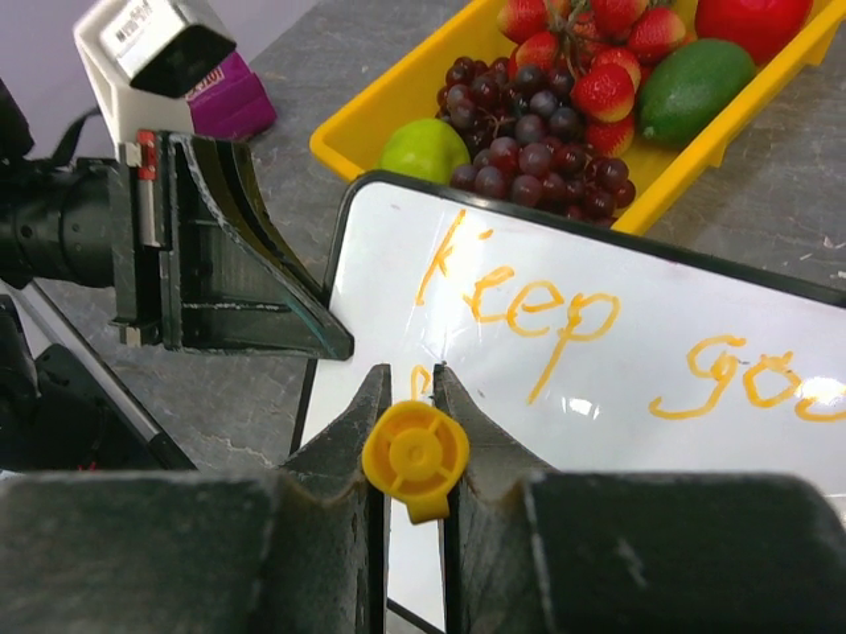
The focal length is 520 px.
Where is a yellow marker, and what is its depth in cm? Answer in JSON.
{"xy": [415, 455], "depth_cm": 7.9}
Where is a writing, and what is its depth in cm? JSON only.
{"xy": [814, 392], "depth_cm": 17.5}
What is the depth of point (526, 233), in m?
0.212
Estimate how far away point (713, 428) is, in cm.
18.9
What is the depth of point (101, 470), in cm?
36.3
